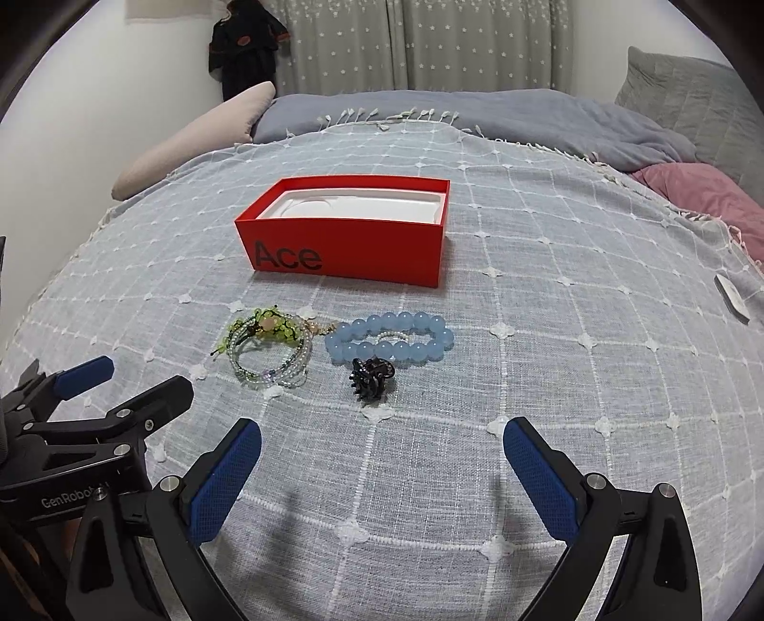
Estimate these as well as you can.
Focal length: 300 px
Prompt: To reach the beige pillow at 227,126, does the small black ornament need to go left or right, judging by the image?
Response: Left

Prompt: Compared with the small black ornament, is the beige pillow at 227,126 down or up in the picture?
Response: Up

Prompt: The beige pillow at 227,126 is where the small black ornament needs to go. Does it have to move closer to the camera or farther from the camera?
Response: Farther

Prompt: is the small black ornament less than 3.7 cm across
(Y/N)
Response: Y

